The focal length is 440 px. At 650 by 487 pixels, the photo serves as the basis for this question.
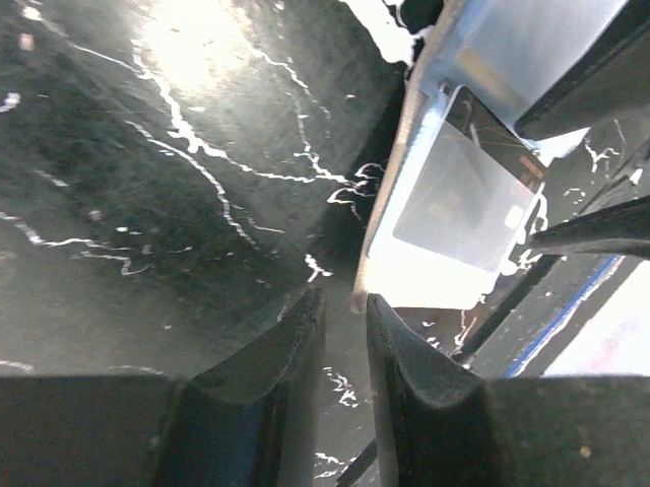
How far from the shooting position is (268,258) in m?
0.149

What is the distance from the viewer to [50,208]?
0.107m

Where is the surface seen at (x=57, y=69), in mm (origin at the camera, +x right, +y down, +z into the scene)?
(-56, -37, 95)

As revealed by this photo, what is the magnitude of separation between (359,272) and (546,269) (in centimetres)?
17.3

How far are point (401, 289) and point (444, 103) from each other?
7.5cm

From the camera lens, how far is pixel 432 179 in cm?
15.1

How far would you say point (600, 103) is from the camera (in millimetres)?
140

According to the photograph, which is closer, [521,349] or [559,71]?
[559,71]

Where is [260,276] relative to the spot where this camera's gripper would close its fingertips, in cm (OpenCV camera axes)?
(-2.8, -0.8, 0.2)

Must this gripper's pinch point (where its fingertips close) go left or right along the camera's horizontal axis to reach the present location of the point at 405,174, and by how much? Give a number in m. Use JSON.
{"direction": "right", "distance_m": 0.020}

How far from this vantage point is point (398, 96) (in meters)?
0.144

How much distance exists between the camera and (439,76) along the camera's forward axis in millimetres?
144

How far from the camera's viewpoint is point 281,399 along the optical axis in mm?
70

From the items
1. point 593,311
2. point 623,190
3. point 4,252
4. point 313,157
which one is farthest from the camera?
point 593,311

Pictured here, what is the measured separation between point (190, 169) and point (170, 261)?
2.8cm

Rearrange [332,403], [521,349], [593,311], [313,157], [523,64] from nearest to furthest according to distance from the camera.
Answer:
[313,157] → [523,64] → [332,403] → [521,349] → [593,311]

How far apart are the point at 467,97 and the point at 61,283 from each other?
13.6cm

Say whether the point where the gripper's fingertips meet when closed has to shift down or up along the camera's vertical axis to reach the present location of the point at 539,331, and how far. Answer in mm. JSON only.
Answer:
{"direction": "down", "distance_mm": 46}

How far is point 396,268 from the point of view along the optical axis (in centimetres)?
16.7

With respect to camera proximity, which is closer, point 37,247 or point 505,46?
point 37,247

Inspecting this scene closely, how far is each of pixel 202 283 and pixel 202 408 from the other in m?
0.102

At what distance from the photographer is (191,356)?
153mm

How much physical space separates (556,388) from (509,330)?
11.13 inches

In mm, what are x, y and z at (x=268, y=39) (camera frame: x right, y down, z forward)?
(-14, -53, 114)

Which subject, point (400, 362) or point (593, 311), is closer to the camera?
point (400, 362)

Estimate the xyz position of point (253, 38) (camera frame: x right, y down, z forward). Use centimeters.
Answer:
(-1.8, -5.2, 11.2)

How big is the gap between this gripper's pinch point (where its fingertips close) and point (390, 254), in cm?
2.6
